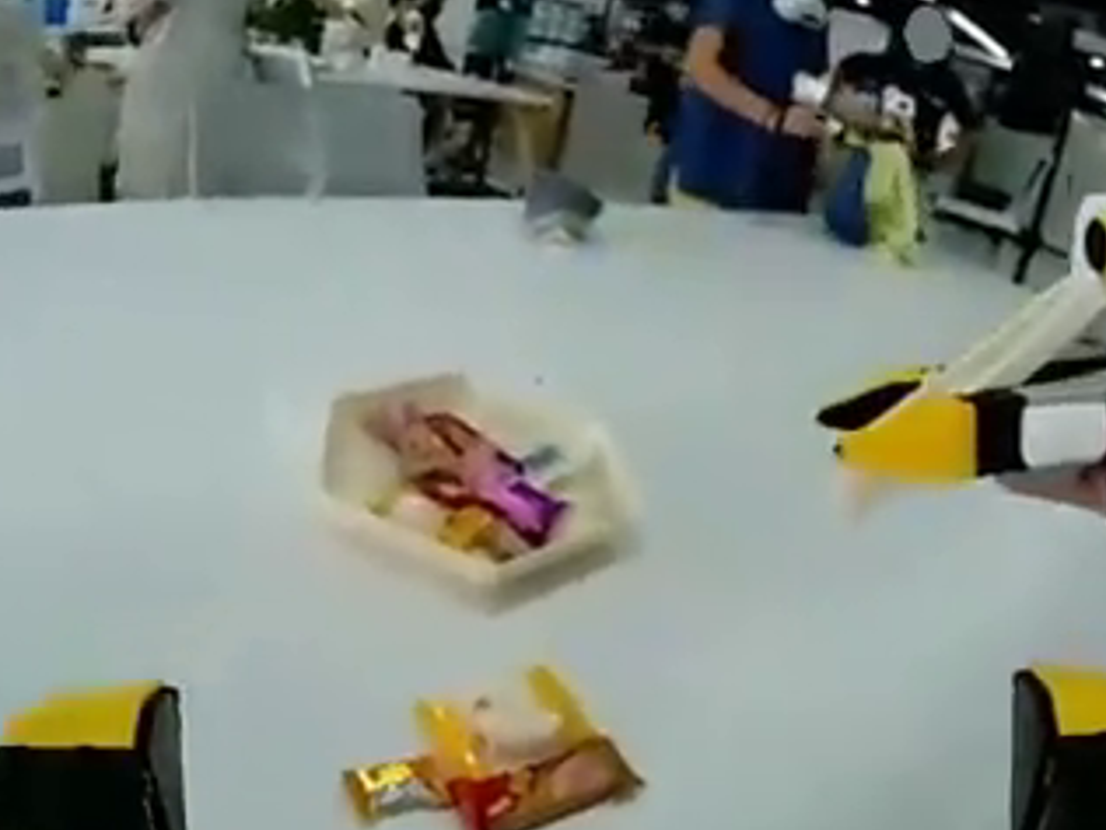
Can I get the width of the cream hexagonal tray near 589,541, in mm? Return JSON. -> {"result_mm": 212}
